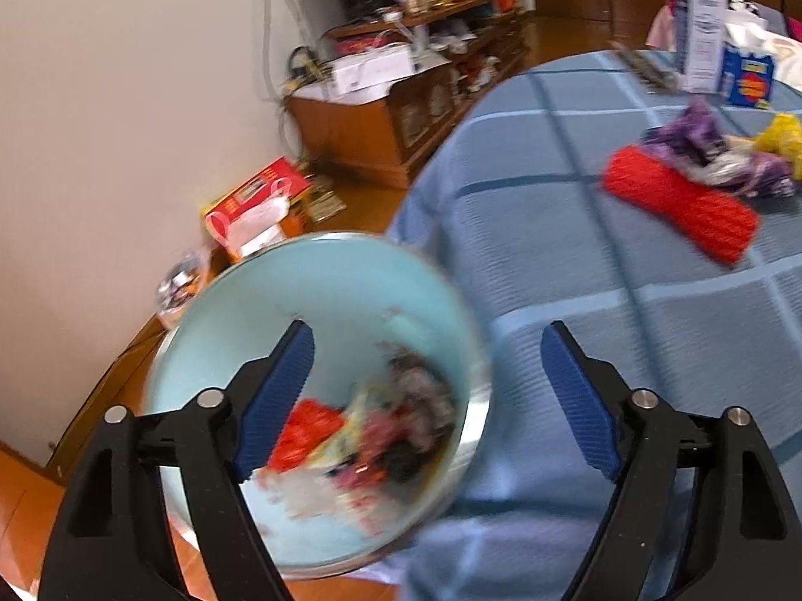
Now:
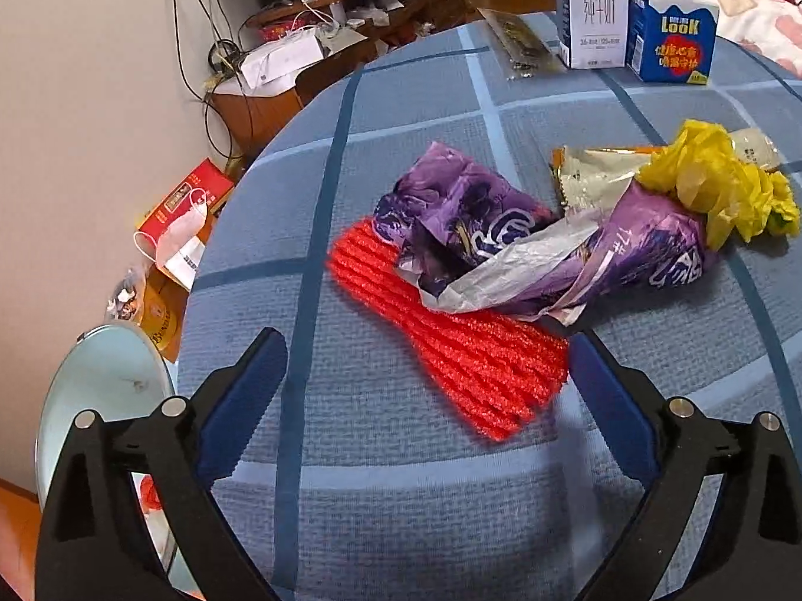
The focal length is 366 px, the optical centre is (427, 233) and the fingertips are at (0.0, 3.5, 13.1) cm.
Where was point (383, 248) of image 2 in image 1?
[647, 161]
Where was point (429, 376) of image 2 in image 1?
[682, 237]
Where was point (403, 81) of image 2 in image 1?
[574, 83]
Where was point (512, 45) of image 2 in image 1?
[645, 70]
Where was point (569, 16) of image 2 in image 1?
[686, 53]
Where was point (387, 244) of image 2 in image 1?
[649, 158]
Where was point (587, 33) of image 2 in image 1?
[696, 67]
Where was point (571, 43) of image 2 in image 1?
[686, 73]
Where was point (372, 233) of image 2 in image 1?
[636, 152]
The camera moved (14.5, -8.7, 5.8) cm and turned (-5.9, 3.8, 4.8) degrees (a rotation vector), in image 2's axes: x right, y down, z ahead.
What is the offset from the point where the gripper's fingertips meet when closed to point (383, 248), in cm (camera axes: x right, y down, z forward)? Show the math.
Same point in image 1: (647, 161)
Lens distortion: too large to triangulate
Depth ≈ 14.8 cm
Right of the camera = (x − centre x) × depth ÷ focal length = (383 − 427) × 14.8 ÷ 366 = -1.8 cm
Down from the camera = (y − centre y) × depth ÷ focal length = (248 − 233) × 14.8 ÷ 366 = 0.6 cm
From the fingertips = (right, down, depth) − fingertips = (-1.8, 0.6, 14.8) − (0.0, 3.5, 13.1) = (-1.8, -2.9, 1.7) cm
Between the fingers? no
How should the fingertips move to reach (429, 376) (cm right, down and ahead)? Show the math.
Same point in image 1: (682, 237)
Lens distortion: too large to triangulate
Depth ≈ 13.6 cm
Right of the camera ≈ 0.1 cm
Down from the camera ≈ 5.6 cm
From the fingertips = (right, down, depth) − fingertips = (0.1, 5.6, 13.6) − (0.0, 3.5, 13.1) = (0.1, 2.1, 0.5) cm
Between the fingers? no
